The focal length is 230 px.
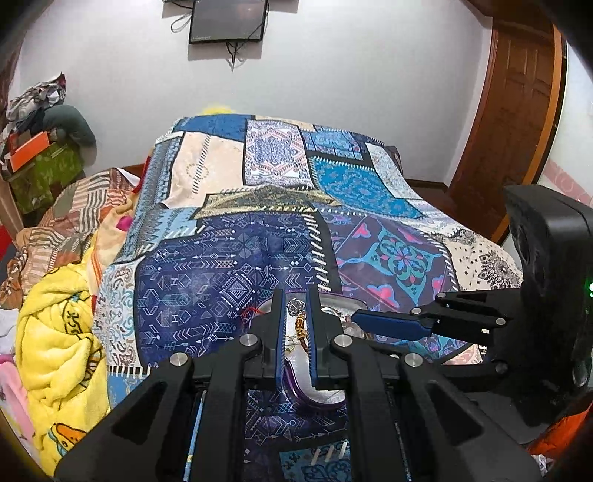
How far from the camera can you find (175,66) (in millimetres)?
858

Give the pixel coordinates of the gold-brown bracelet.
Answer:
(301, 328)

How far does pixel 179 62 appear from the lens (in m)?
0.85

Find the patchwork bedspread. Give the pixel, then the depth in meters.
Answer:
(229, 259), 0.225 meters

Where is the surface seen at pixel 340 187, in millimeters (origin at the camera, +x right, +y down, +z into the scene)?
(108, -128, 553)

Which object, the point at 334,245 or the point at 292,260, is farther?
the point at 334,245

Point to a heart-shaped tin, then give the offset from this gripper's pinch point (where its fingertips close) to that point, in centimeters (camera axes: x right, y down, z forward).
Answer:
(315, 398), offset (1.2, 7.2, -0.6)

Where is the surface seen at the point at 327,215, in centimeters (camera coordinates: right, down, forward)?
(4.1, -3.0, 30.0)

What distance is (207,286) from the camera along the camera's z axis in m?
0.20

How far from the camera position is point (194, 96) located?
102.5cm

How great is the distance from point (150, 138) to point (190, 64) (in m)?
0.52

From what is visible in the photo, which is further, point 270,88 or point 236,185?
point 270,88

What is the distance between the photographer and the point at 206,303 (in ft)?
0.62

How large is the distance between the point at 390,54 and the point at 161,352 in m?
1.76

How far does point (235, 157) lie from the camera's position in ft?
1.75

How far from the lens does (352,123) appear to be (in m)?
1.38

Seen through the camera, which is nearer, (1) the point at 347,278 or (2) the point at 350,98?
(1) the point at 347,278

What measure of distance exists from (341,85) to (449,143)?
4.017 ft

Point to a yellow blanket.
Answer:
(55, 333)

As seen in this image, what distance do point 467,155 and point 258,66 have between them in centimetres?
189.5

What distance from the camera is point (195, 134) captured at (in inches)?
19.92
